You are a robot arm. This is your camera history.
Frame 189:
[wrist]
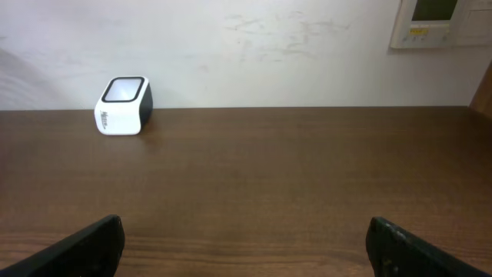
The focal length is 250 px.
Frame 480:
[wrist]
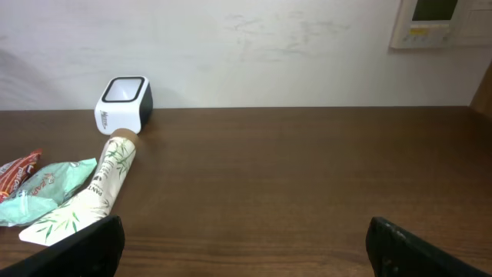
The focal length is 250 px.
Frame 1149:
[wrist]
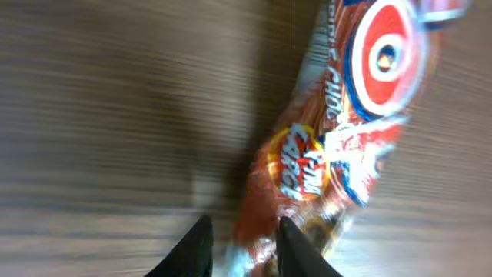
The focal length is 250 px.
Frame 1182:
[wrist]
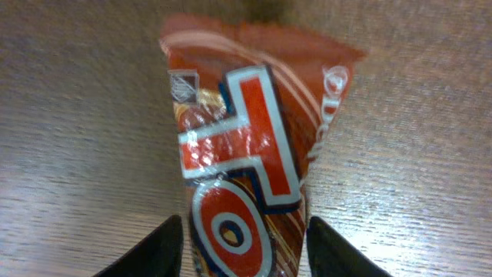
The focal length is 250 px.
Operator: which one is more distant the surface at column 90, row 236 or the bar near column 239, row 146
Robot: The surface at column 90, row 236
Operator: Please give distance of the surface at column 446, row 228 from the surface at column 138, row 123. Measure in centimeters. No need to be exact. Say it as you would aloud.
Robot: Thirteen centimetres
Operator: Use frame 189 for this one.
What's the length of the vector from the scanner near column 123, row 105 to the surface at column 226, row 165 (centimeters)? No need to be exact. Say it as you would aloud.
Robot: Twenty-five centimetres
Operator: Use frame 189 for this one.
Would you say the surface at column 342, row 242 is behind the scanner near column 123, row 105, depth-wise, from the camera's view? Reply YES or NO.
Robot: NO
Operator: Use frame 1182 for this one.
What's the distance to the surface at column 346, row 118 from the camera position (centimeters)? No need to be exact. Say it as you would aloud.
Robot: Nine centimetres
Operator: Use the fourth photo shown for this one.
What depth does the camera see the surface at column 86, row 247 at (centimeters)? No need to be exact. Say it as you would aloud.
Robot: Eleven centimetres
